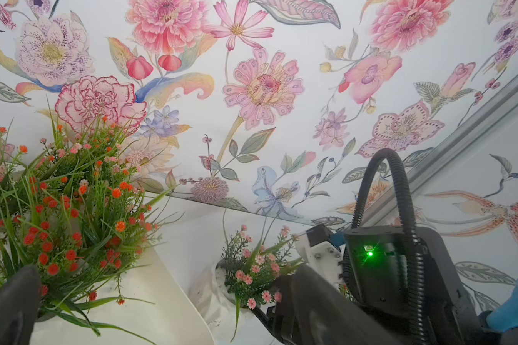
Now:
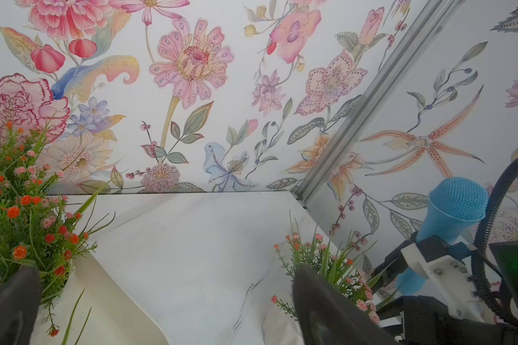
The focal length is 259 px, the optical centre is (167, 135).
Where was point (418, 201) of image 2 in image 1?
[487, 274]
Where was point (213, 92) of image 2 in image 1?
[276, 119]
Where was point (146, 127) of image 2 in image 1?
[208, 140]
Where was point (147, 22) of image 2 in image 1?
[230, 48]
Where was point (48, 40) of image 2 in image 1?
[143, 53]
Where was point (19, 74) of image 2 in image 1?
[113, 76]
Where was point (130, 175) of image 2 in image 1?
[183, 181]
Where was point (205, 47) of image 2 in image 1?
[278, 77]
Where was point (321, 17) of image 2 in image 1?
[402, 64]
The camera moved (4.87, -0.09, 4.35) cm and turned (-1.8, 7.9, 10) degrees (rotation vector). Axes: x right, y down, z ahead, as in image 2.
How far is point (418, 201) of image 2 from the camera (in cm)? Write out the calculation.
Match in image 1: (487, 274)
Lens distortion: small, but non-square pixels can throw off triangulation
Depth ≈ 54.5 cm
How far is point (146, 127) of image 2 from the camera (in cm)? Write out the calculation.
Match in image 1: (208, 140)
Lens distortion: small
Corrected for the turn = (208, 140) rotated by (1.8, -7.9, -10) degrees = (172, 128)
Shift in x = 172 - 146 = 26 px
Pixels from centre = 172 - 167 = 5 px
Depth = (focal length * move right - pixels from centre * move ahead) / shift = (259 * 4.87 - 5 * 4.35) / 26 = (1261.33 - 21.75) / 26 = 1239.58 / 26 = 47.7 cm
